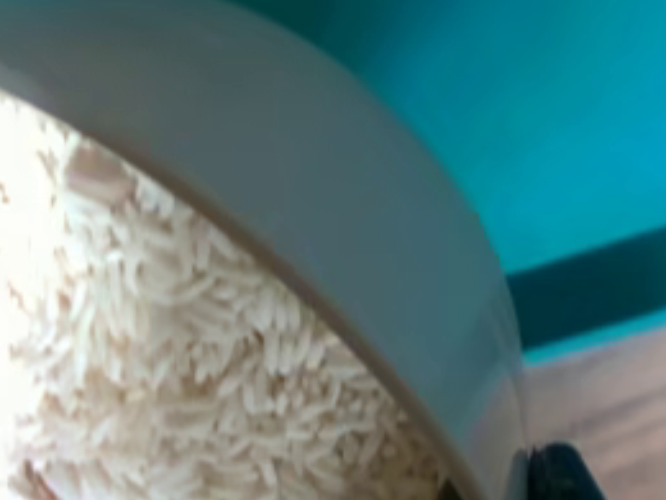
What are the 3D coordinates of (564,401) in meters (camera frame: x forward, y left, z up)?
(0.212, -0.060, -0.039)

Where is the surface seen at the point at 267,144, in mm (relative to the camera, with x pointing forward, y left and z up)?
(78, 6, 10)

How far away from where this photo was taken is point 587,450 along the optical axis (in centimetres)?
22.0

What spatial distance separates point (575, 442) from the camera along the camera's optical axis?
219mm

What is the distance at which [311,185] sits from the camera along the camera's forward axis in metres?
0.08

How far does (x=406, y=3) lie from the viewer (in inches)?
6.23

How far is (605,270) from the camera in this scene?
179 mm

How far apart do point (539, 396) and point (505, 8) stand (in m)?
0.10

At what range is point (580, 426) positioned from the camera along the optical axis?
0.709 feet

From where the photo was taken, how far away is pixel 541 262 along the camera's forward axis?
7.26 inches

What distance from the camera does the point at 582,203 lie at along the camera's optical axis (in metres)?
0.17

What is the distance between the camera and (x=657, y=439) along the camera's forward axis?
0.21m

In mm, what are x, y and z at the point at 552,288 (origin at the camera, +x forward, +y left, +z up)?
(184, -49, -9)
